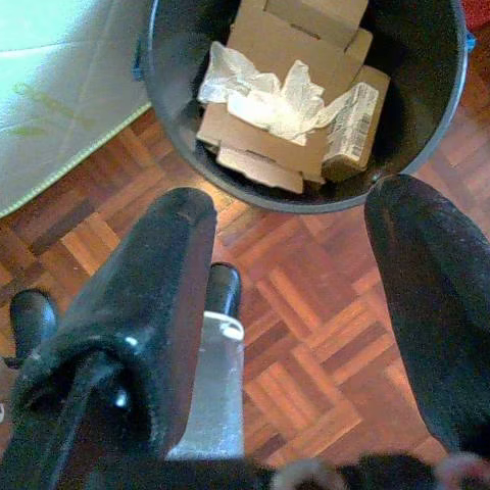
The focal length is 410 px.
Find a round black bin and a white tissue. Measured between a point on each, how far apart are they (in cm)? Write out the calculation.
Round black bin: pixel (406, 123), depth ≈ 43.5 cm
White tissue: pixel (291, 109), depth ≈ 48.9 cm
Gap across the image ≈ 12.6 cm
Depth gap = 48.9 − 43.5 = 5.4 cm
Straight-line distance = √(gap across the image² + depth gap²) = √(12.6² + 5.4²) = 13.7 cm
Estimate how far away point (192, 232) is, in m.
0.075
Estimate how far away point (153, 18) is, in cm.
37.5
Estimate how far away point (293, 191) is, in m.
0.463
